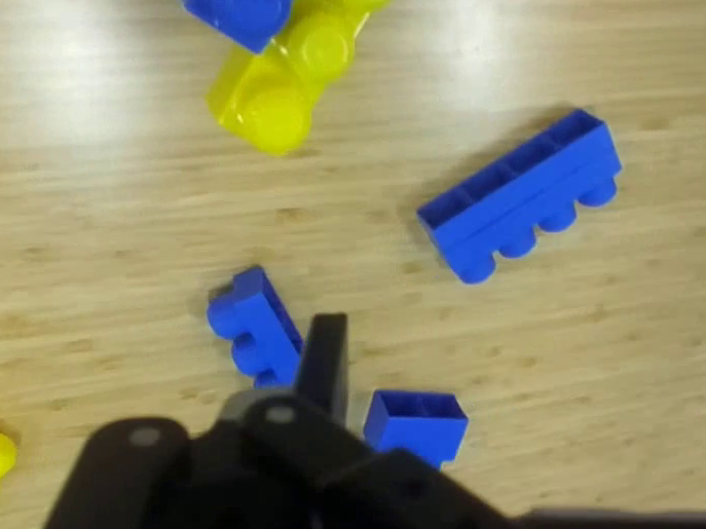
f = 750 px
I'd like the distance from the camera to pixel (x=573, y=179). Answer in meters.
0.451 meters

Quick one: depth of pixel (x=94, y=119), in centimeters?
40.3 centimeters

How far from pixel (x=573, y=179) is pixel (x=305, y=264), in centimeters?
17.3 centimeters

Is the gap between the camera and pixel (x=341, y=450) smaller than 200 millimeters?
yes

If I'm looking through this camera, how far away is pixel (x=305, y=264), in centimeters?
47.1 centimeters

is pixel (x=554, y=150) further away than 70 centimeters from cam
no

